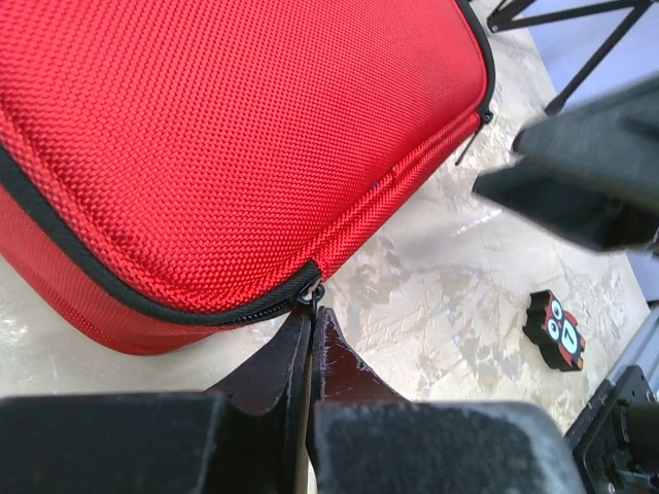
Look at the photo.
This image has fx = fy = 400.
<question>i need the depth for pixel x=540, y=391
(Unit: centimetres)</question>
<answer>About 34.2 cm.</answer>
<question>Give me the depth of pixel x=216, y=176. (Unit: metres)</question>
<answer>About 0.103 m.</answer>
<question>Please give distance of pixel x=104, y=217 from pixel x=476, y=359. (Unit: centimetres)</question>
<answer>About 28.0 cm.</answer>
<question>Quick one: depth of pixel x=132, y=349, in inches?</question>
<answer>About 6.4 in.</answer>
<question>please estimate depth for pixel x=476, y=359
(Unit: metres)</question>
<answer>About 0.302 m.</answer>
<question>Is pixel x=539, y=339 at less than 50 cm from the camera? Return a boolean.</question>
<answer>True</answer>
